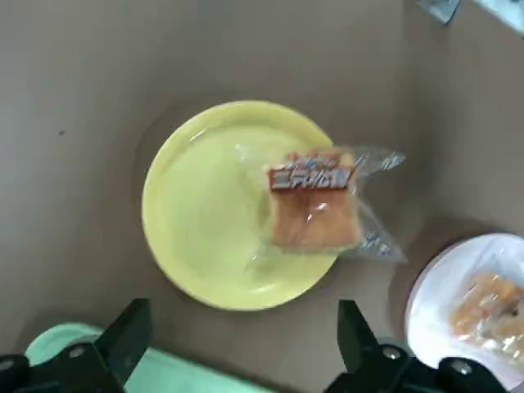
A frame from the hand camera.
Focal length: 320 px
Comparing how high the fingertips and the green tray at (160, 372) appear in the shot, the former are higher.
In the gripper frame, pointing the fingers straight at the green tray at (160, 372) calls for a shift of 9.1 cm to the left and 12.9 cm down.
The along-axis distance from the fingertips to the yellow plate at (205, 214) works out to 13.6 cm.
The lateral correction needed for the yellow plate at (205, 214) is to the left.
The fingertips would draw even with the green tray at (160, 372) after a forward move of 12.6 cm.
